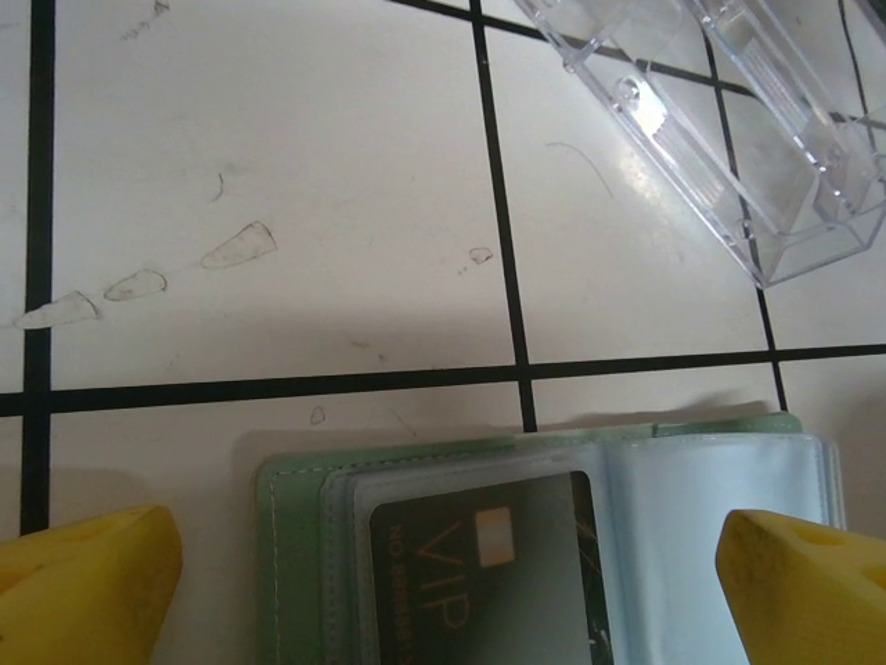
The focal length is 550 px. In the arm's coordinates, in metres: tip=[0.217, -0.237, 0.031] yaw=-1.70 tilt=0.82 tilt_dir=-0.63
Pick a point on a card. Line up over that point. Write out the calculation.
Card: at (487, 575)
Spot straight below the gripper: (416, 527)
Error right in the picture ≈ 0.016 m
Error up in the picture ≈ -0.010 m
Picture right, in the arm's axes = (cos(yaw), sin(yaw)) = (cos(-1.70), sin(-1.70)) = (-0.129, -0.992)
Picture up, in the arm's axes = (-sin(yaw), cos(yaw)) = (0.992, -0.129)
Move = error right · picture right + error up · picture up = 0.016 · (-0.129, -0.992) + (-0.010) · (0.992, -0.129) = (-0.012, -0.015) m
Target = tip + move = (0.217, -0.237) + (-0.012, -0.015) = (0.205, -0.252) m
Distance to move = √((-0.012)² + (-0.015)²) = 0.019 m
Lined up before the move (within 0.02 m)? 0.019 < 0.02, so yes
